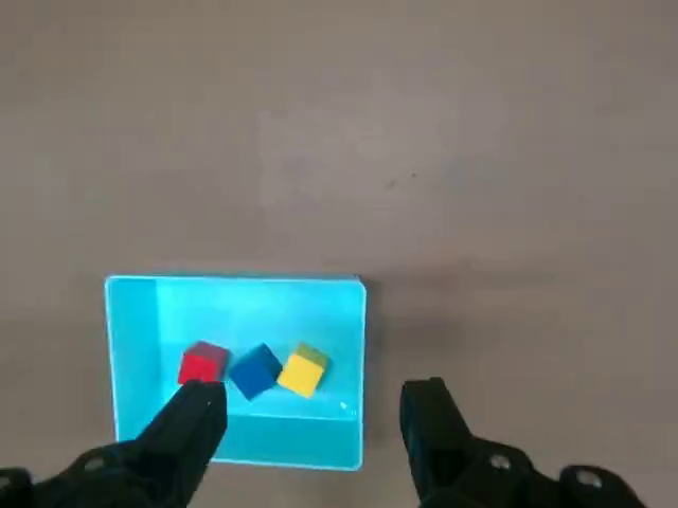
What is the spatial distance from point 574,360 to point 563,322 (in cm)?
5.8

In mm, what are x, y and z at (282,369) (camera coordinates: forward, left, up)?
(589, 86, -161)

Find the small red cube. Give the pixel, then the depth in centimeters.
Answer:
(202, 361), 55.5 centimeters

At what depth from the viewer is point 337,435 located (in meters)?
0.574

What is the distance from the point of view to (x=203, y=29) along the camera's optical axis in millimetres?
539

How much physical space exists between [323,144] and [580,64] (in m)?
0.339

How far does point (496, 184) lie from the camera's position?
53.9cm

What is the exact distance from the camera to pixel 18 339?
24.65 inches

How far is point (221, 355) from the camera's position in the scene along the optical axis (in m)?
0.582

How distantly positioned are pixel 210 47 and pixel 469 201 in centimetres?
40.3

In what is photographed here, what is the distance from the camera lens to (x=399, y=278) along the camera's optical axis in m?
0.567

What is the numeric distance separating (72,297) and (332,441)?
438 millimetres

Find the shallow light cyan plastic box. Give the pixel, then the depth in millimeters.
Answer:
(131, 329), 549 millimeters

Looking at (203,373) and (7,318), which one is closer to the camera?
(203,373)

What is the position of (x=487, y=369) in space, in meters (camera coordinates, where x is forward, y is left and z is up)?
(0.576, -0.205, -0.157)

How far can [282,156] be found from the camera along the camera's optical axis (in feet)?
1.824

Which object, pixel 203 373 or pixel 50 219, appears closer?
pixel 203 373

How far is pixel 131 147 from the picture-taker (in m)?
0.570

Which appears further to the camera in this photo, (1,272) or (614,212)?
(1,272)
